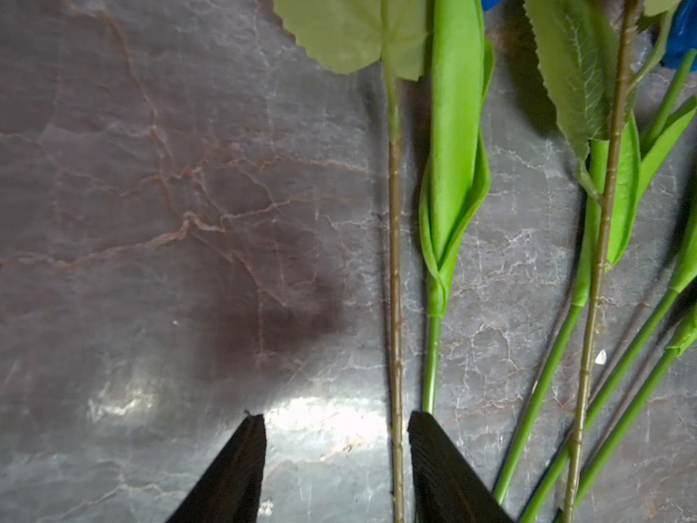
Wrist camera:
- depth to the surface at 195,72: 4 inches
- the surface at 572,123 camera distance: 5 inches
- distance camera to the surface at 142,349: 4 inches
